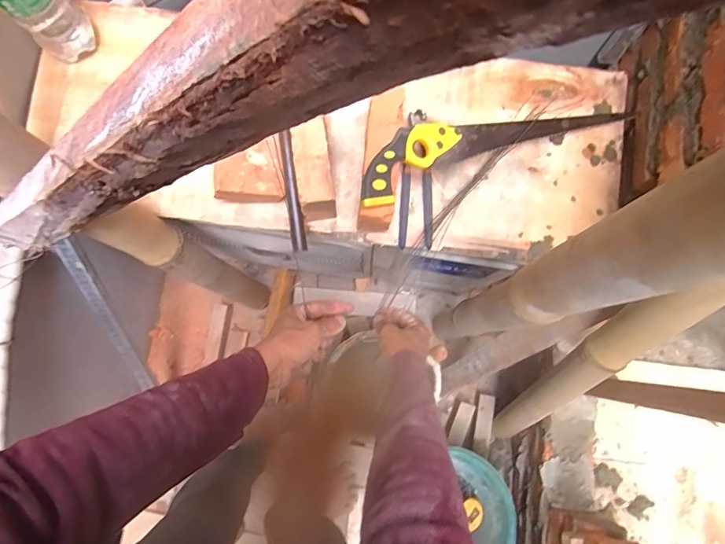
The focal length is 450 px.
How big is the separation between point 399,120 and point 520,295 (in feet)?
0.977

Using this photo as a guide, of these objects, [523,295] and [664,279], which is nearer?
[664,279]

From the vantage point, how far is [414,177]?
0.701m

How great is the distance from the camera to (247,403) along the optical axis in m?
0.450

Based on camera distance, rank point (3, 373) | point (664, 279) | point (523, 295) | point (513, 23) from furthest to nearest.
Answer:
point (3, 373), point (523, 295), point (664, 279), point (513, 23)

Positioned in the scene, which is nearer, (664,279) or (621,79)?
(664,279)

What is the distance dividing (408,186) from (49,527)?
0.583 meters

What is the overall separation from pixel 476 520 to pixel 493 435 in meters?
0.210

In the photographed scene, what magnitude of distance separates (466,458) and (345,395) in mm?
345

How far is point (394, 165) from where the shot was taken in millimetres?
606

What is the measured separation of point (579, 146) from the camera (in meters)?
0.720

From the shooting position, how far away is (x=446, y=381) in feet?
3.466

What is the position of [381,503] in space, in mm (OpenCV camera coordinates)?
(15, 184, 355)

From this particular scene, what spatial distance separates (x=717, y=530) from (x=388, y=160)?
1042mm

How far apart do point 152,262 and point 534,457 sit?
0.834 meters

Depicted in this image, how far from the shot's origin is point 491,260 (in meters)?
0.718

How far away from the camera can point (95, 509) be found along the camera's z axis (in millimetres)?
310

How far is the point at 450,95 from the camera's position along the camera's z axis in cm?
72.9

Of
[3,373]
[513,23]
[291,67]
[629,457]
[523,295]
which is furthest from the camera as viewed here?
[629,457]

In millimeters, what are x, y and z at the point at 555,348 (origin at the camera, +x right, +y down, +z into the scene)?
(407, 162, 942)

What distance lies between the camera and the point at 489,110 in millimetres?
726

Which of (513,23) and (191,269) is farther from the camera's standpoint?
(191,269)

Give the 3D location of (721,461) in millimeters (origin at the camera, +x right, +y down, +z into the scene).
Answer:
(767, 406, 955)
